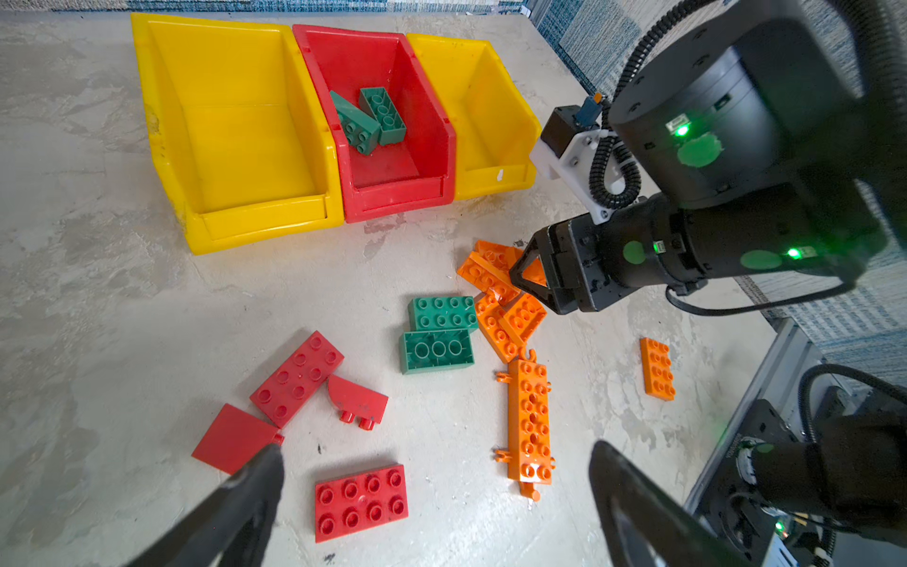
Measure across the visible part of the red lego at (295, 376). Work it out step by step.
Real span ≈ 3.2 cm
Opposite edges: (282, 364), (313, 393)
Span in pixels = √((313 - 282)² + (393 - 364)²) = 42 px
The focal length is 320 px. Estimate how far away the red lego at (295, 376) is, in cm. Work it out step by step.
Depth = focal length × real span / span in pixels = 320 × 3.2 / 42 = 24.4 cm
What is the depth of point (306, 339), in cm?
27.3
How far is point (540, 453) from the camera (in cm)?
27.9
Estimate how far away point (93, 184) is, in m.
0.265
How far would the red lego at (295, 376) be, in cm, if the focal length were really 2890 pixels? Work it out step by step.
Depth = focal length × real span / span in pixels = 2890 × 3.2 / 42 = 220.2 cm
